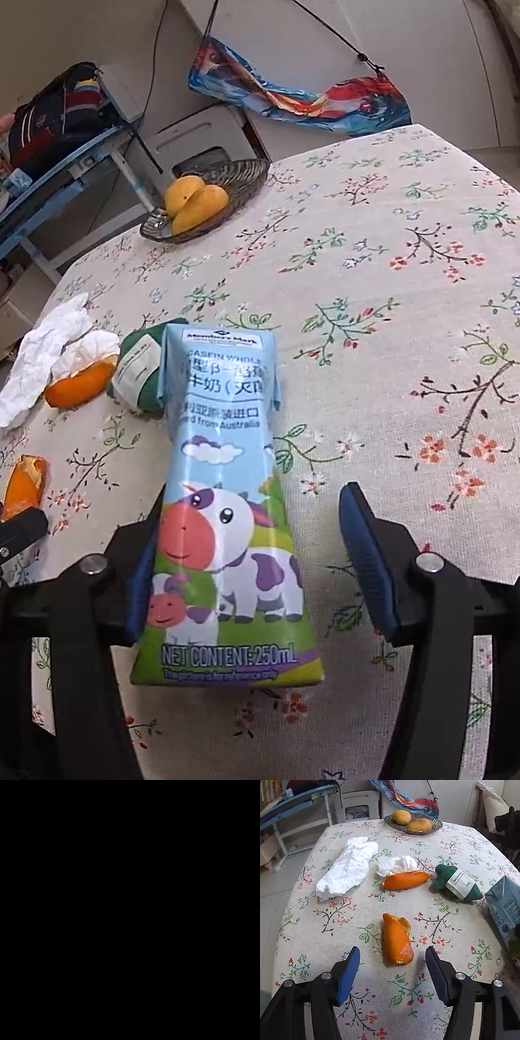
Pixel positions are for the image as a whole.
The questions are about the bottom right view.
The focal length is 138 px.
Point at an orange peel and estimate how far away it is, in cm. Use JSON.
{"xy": [397, 940], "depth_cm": 11.3}
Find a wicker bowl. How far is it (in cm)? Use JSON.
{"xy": [434, 828], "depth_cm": 26.6}
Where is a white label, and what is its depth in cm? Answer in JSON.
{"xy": [457, 883], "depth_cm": 15.1}
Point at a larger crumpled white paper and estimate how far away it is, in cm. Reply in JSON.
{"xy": [349, 869], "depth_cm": 15.9}
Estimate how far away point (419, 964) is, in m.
0.119
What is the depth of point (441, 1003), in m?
0.096
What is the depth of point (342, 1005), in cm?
9.4
